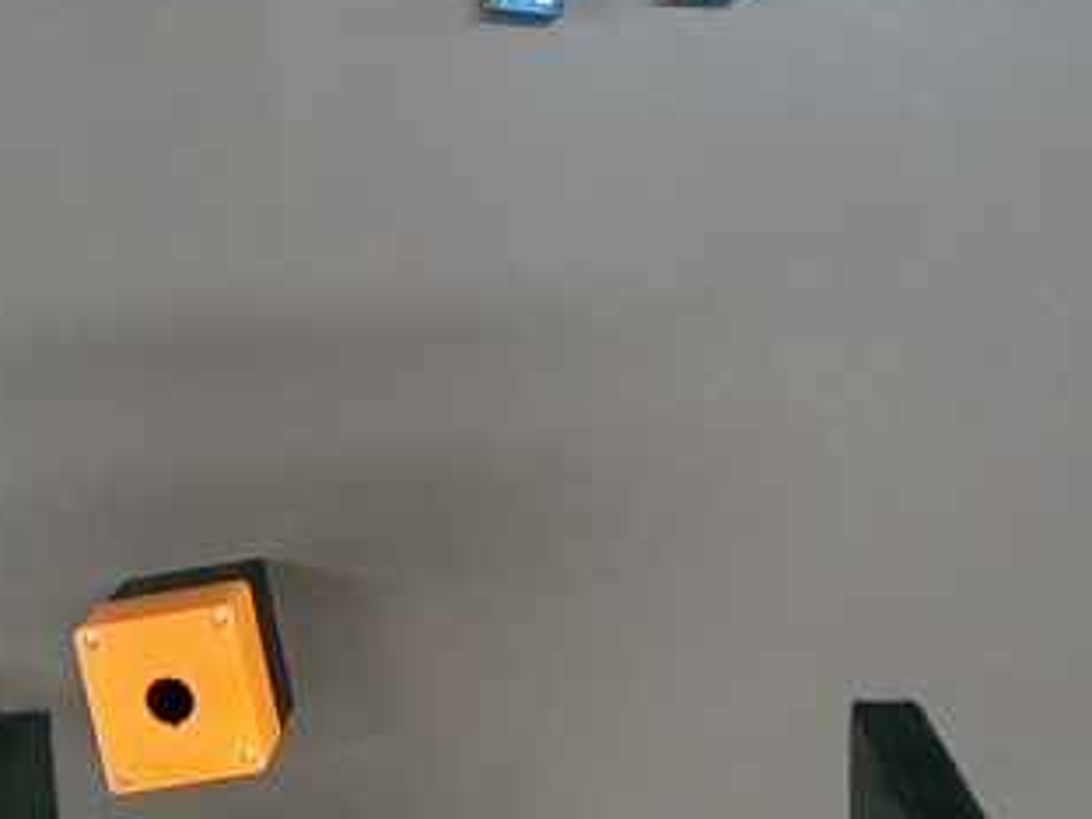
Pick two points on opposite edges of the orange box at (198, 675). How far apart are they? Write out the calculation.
Real size ≈ 8.5 cm
Edge pixels: (88, 696), (281, 660)
Size in the image = √((281 − 88)² + (696 − 660)²) = 196 px
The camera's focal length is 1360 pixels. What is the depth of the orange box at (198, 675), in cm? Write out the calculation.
Distance = focal length × real size / size in the image = 1360 × 8.5 / 196 = 59.0 cm
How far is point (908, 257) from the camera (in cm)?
62.5
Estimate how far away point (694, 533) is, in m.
0.642
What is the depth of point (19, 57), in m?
0.630
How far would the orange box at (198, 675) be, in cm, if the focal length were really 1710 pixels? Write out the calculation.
Distance = focal length × real size / size in the image = 1710 × 8.5 / 196 = 74.2 cm
